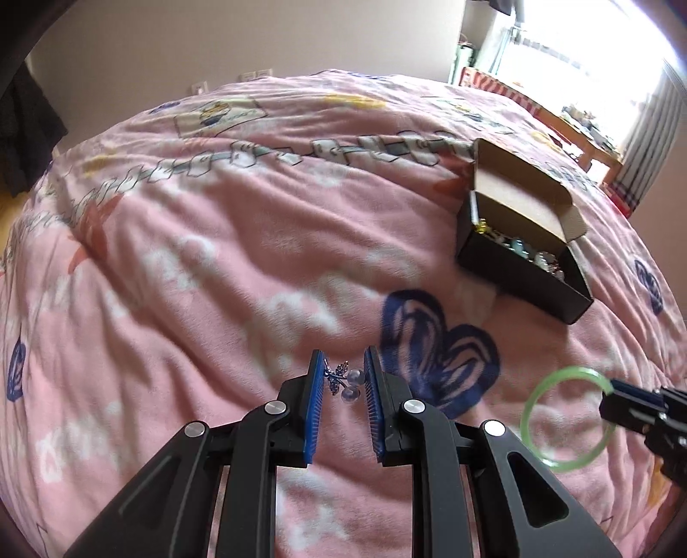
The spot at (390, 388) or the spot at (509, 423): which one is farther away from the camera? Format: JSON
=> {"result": "spot at (509, 423)"}
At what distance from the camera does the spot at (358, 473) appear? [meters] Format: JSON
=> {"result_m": 0.146}
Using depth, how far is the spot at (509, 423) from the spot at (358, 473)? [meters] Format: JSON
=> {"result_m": 0.120}
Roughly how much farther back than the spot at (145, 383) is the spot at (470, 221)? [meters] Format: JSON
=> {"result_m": 0.049}
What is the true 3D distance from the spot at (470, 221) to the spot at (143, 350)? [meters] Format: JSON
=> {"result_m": 0.293}
